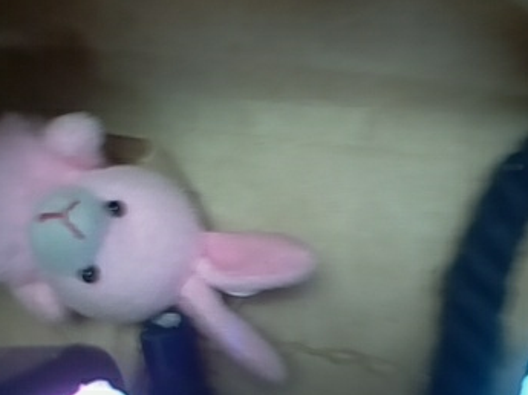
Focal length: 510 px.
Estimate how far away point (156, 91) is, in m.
0.147
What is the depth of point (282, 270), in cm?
12.0
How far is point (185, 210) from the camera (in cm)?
12.5
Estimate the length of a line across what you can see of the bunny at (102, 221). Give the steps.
Physical span ≈ 4.5 cm
Edges: (49, 320), (133, 166)
Span in the image = √((133 - 49)² + (320 - 166)²) = 175 px
